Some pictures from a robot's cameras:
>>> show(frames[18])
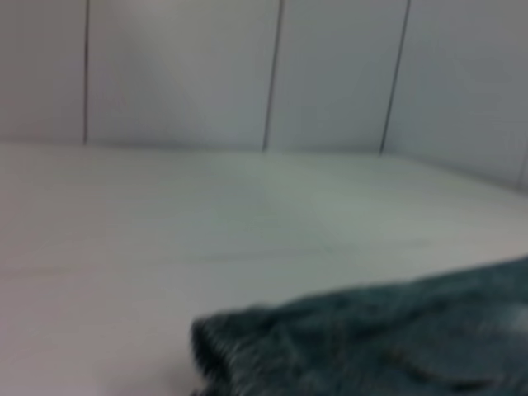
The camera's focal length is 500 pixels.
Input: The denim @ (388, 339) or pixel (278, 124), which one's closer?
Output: The denim @ (388, 339)
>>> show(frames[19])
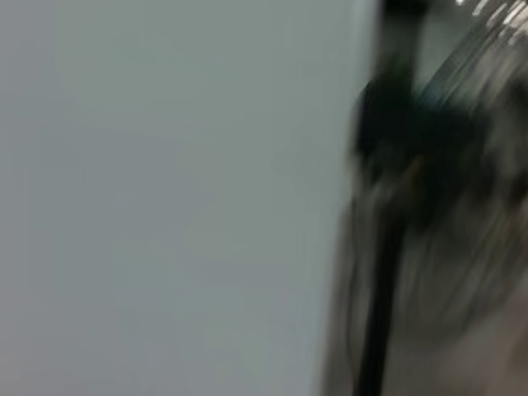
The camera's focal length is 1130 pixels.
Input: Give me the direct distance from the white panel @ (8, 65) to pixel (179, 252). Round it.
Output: 0.20 m
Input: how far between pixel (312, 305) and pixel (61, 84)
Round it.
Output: 0.26 m
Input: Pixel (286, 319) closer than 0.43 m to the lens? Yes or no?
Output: No
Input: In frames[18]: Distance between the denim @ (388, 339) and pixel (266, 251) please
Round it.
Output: 0.20 m
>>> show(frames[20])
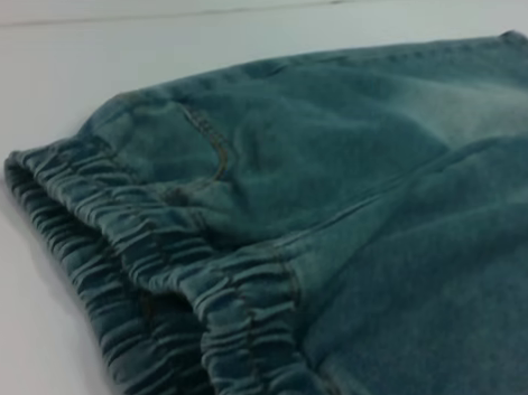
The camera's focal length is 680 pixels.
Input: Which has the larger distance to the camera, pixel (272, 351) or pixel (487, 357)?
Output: Pixel (487, 357)
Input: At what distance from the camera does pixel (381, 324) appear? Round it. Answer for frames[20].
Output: 0.26 m
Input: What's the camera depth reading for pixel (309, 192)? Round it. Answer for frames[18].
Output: 0.82 m
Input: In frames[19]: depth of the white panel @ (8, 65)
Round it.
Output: 0.90 m
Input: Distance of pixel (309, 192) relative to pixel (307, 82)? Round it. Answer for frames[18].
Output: 0.42 m
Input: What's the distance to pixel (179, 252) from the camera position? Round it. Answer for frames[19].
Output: 0.87 m
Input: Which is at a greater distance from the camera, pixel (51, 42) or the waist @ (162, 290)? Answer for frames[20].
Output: Pixel (51, 42)
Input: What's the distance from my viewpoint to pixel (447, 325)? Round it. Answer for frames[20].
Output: 0.27 m
